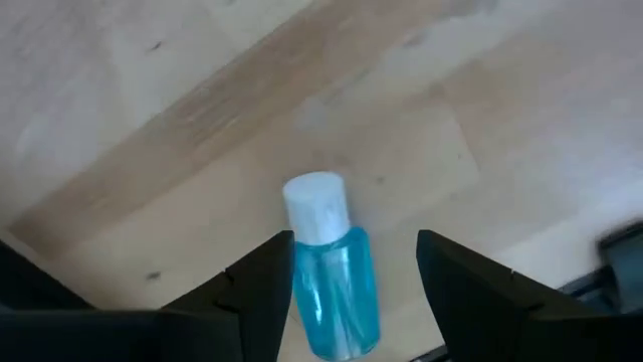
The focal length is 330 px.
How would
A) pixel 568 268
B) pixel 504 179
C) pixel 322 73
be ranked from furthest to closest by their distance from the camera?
pixel 568 268, pixel 504 179, pixel 322 73

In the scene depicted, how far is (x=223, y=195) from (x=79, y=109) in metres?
0.063

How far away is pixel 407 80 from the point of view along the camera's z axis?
0.121 meters

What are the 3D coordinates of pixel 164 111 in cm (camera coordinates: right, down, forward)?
(-6.1, -2.8, 12.4)

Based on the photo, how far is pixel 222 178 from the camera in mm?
137

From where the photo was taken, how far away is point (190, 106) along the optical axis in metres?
0.123

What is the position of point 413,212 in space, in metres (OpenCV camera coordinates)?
(0.040, 0.013, 0.147)

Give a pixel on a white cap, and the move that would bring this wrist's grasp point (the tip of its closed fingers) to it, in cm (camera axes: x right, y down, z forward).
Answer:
[317, 208], offset (-1.3, -0.9, 2.2)

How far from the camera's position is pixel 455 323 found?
0.267ft

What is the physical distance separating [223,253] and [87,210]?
0.062 metres

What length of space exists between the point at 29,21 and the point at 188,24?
2.08 inches

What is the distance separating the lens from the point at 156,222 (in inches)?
5.76

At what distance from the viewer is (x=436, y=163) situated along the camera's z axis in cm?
13.7

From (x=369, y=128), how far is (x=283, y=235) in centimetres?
5.7

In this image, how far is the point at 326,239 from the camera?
13.7 cm

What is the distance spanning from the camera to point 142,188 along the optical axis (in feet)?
0.454

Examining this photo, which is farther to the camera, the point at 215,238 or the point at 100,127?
the point at 215,238

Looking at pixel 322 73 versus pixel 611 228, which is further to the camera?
pixel 611 228
